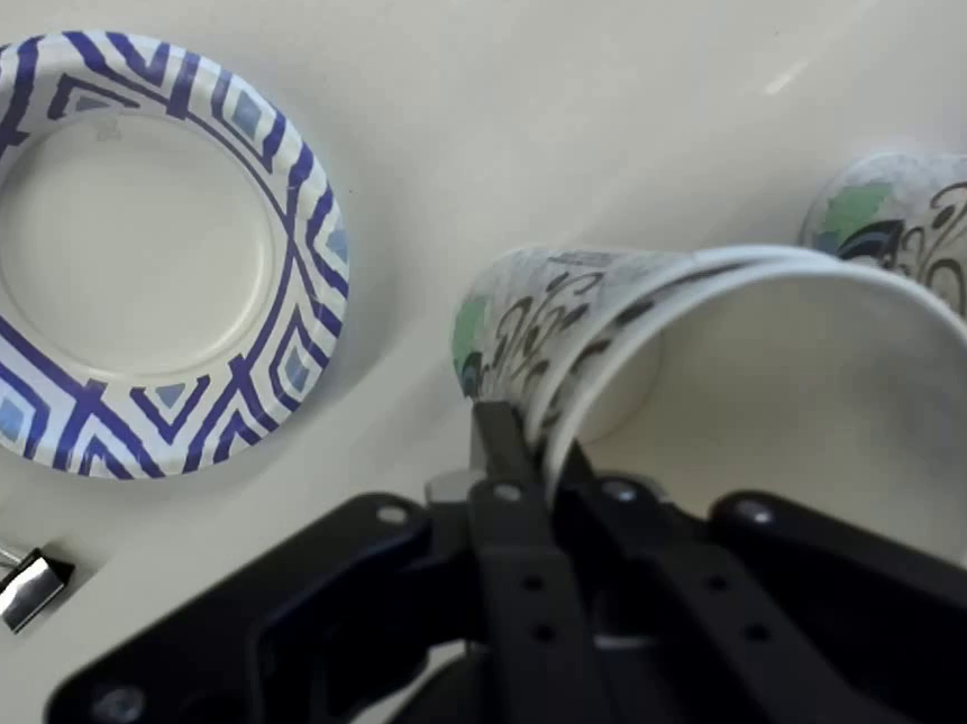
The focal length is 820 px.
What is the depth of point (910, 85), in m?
0.305
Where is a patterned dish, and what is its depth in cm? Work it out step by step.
Pixel: (110, 239)
Endpoints: (110, 33), (110, 475)
Size in the image = 475 − 33 = 442 px
Actual size ≈ 14.7 cm
Distance from the camera = focal length × actual size ÷ size in the image = 820 × 14.7 ÷ 442 = 27.3 cm
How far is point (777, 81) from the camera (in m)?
0.300
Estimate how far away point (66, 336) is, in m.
0.308
